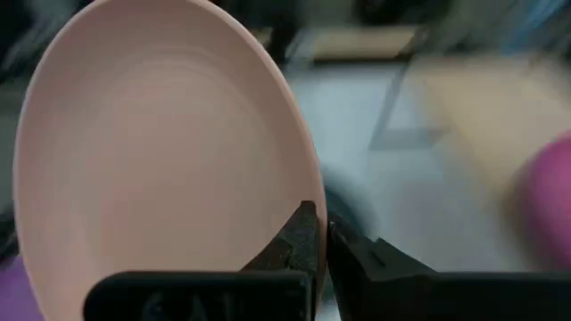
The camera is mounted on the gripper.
How far away does the spot at (135, 81) sit from the point where this was shot? -> 152mm.
How far from the camera would you say the spot at (418, 215) is? -> 386mm.
distance from camera to the spot at (26, 134)? -> 161mm.
What is the depth separation between the spot at (204, 136) and the spot at (58, 210), the farther of the two? -> 28mm.
